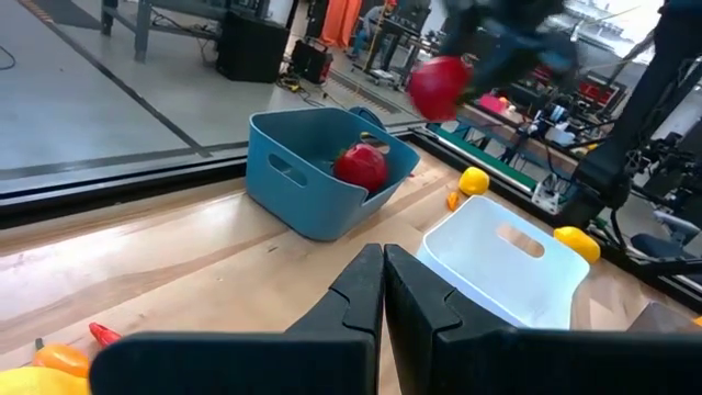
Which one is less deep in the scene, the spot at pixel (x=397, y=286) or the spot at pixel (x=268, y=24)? the spot at pixel (x=397, y=286)
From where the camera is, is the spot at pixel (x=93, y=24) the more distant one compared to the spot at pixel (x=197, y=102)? yep
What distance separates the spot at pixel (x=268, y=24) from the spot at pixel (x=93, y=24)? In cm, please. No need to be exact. Just about 161 cm.
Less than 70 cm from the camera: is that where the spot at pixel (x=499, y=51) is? yep
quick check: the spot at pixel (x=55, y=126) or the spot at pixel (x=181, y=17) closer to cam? The spot at pixel (x=55, y=126) is closer to the camera.
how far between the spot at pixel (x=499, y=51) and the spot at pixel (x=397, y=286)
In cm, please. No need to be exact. Estimated: 33 cm.
